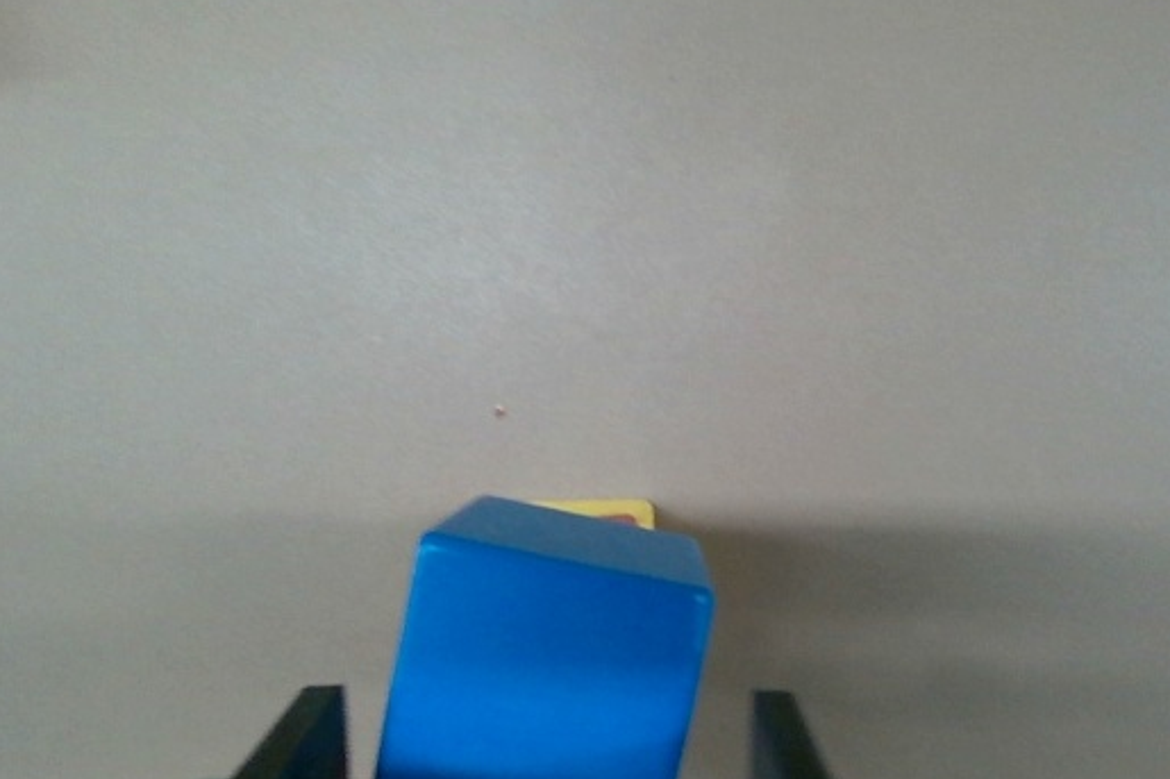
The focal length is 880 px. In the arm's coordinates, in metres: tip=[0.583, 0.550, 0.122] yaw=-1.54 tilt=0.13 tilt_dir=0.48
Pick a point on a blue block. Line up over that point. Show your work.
Blue block: pixel (544, 714)
Where the gripper would land: (556, 729)
Gap right in the image: about -0.001 m
Gap up in the image: about 0.007 m
Image right, in the arm's axes = (cos(yaw), sin(yaw)) = (cos(-1.54), sin(-1.54)) = (0.031, -1.000)
Image up, in the arm's axes = (-sin(yaw), cos(yaw)) = (1.000, 0.031)
Move = gap right * image right + gap up * image up = -0.001 * (0.031, -1.000) + 0.007 * (1.000, 0.031) = (0.007, 0.001) m
New position = tip + move = (0.583, 0.550) + (0.007, 0.001) = (0.590, 0.551) m
Distance to move = sqrt(0.007^2 + 0.001^2) = 0.007 m
Lined up before the move (within 0.02 m)? 0.007 < 0.02, so yes
